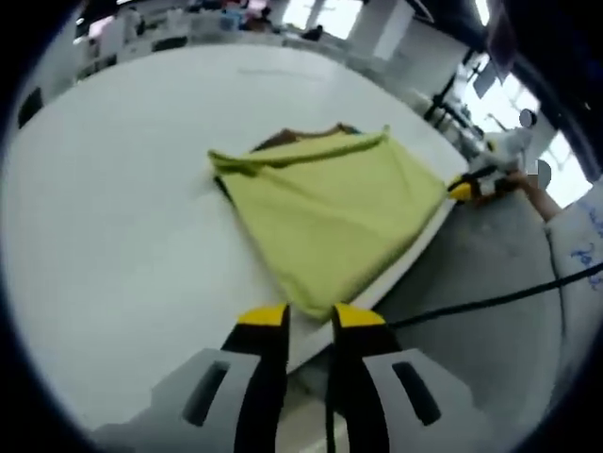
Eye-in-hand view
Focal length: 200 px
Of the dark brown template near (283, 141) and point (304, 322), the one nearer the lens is point (304, 322).
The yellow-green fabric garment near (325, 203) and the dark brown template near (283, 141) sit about 10.7 centimeters from each other.
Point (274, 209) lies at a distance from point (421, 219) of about 19.8 centimeters.
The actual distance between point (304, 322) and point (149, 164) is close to 22.8 centimeters.
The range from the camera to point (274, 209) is 18.5 centimeters.
